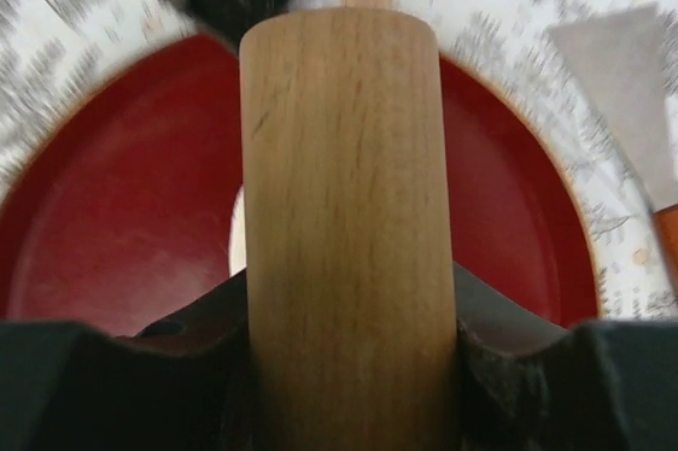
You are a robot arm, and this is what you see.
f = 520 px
Could you say whether the red plate near x=105, y=250 or the smooth wooden rolling pin near x=343, y=126 is closer to the end effector tips?

closer: the smooth wooden rolling pin

